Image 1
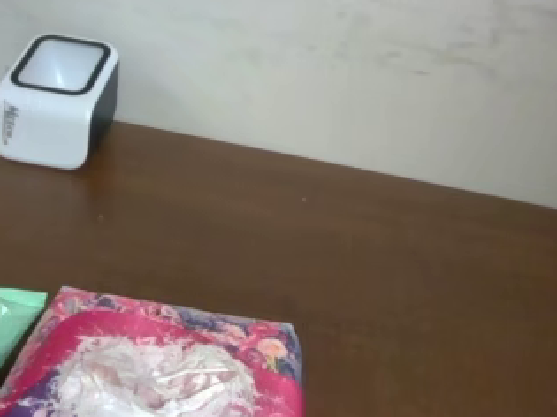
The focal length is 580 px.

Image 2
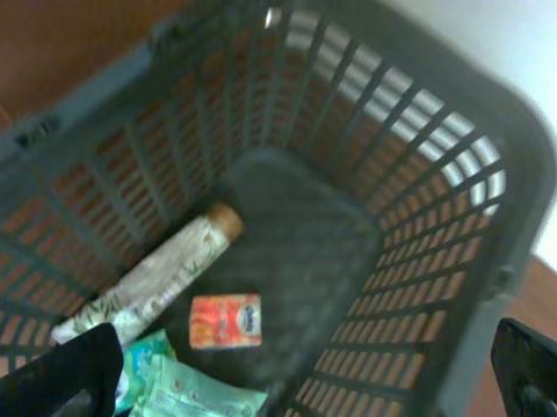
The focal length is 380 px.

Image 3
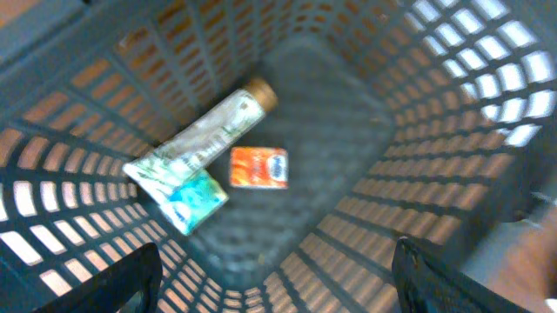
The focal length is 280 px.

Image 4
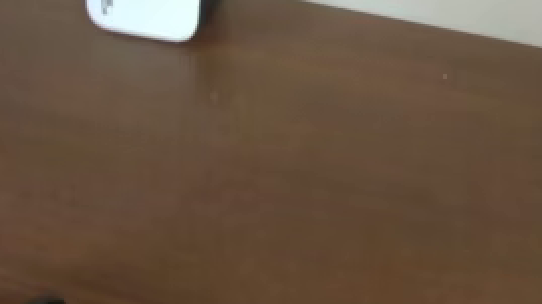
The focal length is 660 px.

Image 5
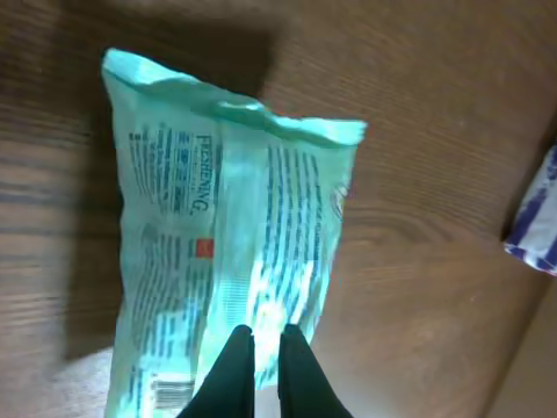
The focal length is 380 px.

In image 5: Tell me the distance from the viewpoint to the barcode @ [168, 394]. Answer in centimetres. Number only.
11
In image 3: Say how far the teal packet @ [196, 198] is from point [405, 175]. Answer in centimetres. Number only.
26
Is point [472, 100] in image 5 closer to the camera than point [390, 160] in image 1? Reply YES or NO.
YES
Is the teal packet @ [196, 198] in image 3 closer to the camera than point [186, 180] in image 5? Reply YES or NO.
NO
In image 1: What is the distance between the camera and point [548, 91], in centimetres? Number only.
58
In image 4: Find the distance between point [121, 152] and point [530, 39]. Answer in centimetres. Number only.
39
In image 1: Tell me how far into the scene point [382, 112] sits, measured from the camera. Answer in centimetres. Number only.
60
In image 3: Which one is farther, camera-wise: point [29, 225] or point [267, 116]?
point [267, 116]
